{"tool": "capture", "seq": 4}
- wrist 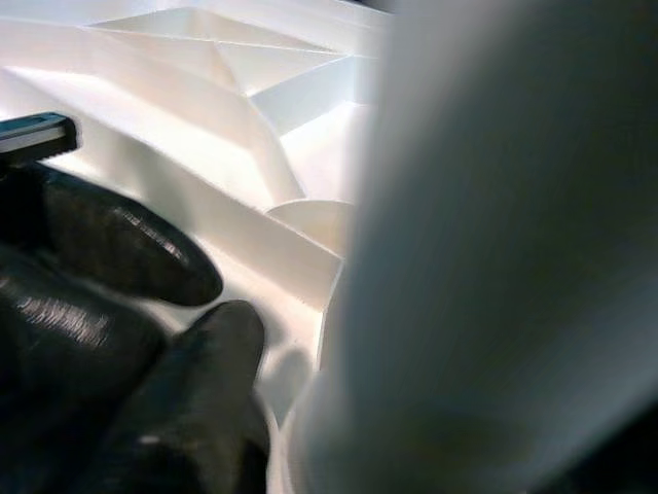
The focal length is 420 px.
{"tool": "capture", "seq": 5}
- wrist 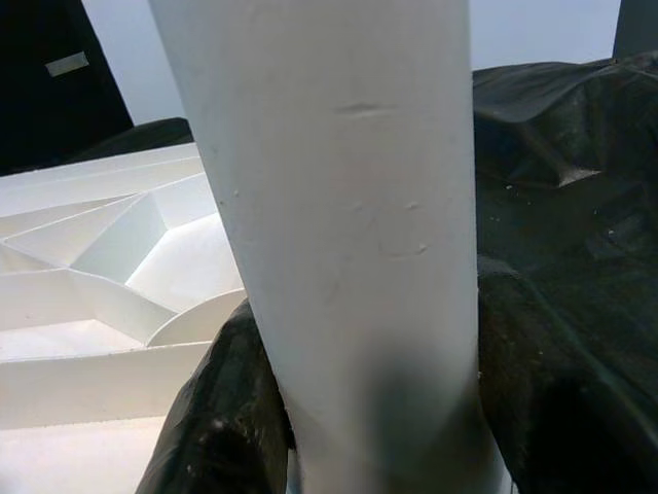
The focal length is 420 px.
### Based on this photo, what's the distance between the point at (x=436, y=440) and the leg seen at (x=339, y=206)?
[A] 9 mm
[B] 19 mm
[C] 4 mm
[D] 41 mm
D

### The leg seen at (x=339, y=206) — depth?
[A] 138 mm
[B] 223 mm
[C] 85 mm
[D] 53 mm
D

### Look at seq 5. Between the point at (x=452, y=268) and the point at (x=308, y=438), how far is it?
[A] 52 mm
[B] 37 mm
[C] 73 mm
B

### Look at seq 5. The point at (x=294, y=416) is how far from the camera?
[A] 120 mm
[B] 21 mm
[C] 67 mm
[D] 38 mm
C

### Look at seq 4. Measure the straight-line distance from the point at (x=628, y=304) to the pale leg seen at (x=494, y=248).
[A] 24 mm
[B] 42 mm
A

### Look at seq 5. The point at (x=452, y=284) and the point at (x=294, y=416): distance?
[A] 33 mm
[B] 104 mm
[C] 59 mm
A

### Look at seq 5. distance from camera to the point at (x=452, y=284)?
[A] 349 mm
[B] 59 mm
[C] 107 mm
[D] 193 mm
B

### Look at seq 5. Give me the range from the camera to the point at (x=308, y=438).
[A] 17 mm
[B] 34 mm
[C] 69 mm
C

